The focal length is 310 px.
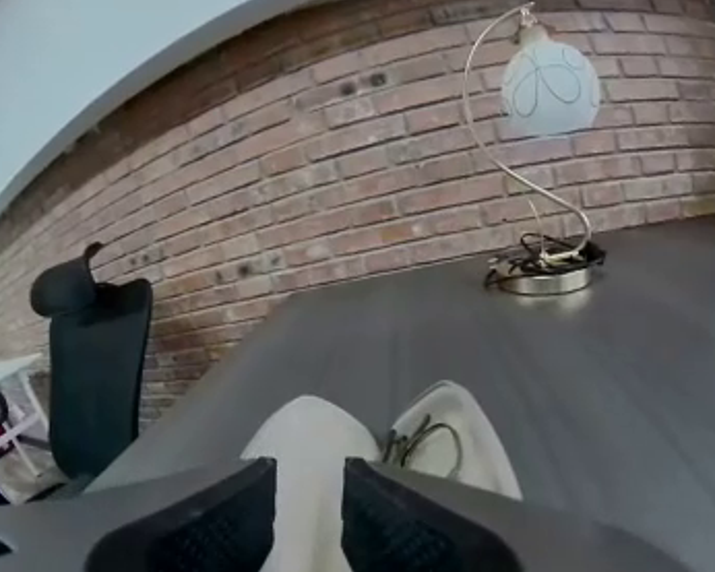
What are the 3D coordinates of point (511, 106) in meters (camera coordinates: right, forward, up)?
(0.213, 0.382, 0.244)

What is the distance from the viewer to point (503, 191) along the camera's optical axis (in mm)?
684

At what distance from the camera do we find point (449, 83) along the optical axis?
2.093 feet

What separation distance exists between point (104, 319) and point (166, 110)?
616mm

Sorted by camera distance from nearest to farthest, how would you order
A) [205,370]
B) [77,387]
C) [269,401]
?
1. [269,401]
2. [77,387]
3. [205,370]

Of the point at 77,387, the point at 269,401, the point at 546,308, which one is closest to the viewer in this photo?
the point at 269,401

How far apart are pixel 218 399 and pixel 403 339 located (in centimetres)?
24.6

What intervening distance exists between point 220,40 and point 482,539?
0.928m

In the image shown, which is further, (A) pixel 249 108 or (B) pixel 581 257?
(A) pixel 249 108

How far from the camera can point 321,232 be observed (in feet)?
2.504

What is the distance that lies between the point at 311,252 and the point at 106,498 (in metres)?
0.749

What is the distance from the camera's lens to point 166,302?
0.883 m

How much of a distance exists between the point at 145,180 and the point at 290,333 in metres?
0.709

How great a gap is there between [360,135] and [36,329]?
5.613 ft

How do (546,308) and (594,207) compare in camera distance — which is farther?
(594,207)

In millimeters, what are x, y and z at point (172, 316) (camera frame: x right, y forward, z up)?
(-595, 894, -96)

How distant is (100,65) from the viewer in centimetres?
57.7

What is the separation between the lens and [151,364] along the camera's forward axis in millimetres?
965

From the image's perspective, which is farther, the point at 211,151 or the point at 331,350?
the point at 211,151

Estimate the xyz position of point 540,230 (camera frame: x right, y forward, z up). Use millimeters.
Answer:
(430, 692, 133)

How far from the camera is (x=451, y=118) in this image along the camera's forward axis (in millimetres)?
659

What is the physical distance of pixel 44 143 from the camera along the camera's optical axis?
655mm

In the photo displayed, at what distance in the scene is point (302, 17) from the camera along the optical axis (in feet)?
2.056
